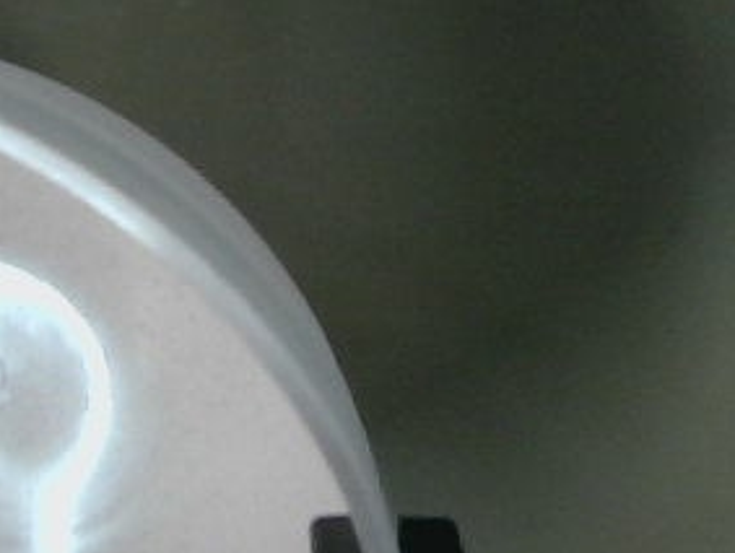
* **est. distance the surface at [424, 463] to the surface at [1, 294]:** 83 mm
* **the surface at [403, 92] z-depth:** 197 mm
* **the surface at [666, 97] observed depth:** 198 mm
